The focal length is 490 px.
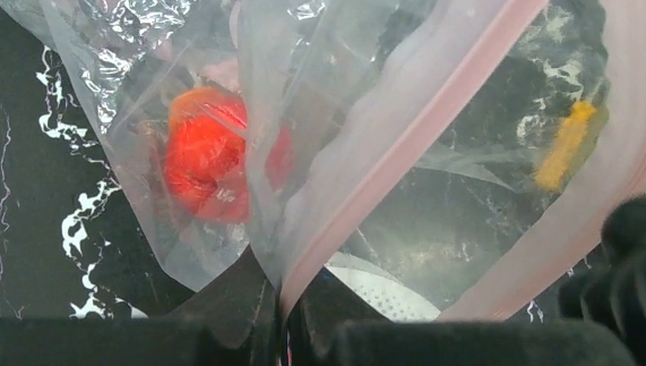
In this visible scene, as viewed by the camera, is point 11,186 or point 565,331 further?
point 11,186

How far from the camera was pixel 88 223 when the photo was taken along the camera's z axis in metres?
0.311

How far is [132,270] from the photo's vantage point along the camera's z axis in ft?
1.034

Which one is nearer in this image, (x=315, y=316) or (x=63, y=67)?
(x=315, y=316)

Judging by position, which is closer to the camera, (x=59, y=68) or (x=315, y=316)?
(x=315, y=316)

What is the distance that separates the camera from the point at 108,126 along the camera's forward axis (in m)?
0.311

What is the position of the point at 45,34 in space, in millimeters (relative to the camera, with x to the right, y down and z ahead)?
(-180, -97, 304)

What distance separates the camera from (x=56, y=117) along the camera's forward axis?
0.306m

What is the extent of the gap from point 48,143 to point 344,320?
0.966 ft

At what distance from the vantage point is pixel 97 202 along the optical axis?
311mm

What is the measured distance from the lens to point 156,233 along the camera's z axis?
0.318 m

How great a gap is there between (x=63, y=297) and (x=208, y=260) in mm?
98

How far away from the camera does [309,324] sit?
7.6 centimetres

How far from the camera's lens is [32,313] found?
1.004 ft

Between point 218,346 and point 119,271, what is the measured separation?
305 millimetres

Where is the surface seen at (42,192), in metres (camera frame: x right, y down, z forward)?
(-0.183, 0.006, 0.306)

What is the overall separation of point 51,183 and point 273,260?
10.19 inches
